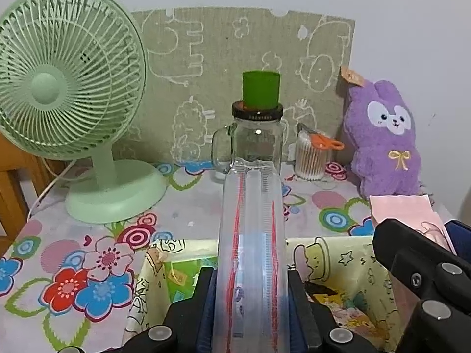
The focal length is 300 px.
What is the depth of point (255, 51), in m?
0.466
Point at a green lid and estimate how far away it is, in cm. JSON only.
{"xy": [260, 85], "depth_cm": 37.5}
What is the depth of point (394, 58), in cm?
48.0
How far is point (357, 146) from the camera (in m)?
0.480
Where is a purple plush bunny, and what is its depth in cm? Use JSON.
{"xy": [378, 120], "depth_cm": 45.0}
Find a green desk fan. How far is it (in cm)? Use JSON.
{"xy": [64, 54], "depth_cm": 23.5}
